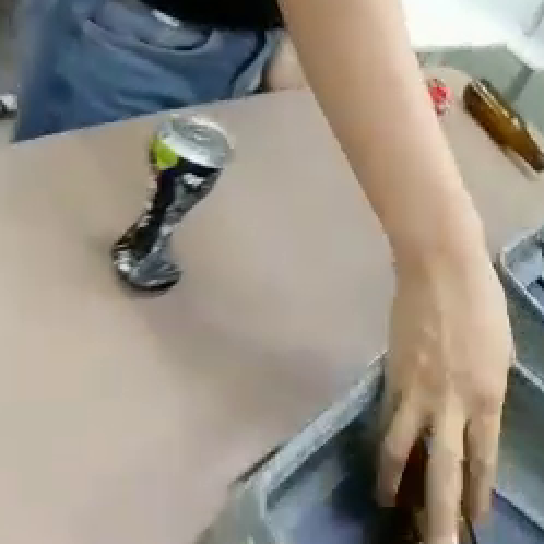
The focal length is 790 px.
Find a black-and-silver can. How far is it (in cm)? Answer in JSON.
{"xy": [188, 151], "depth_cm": 49.6}
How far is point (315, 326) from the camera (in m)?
0.646
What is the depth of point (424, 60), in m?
1.380
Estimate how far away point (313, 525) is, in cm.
49.5
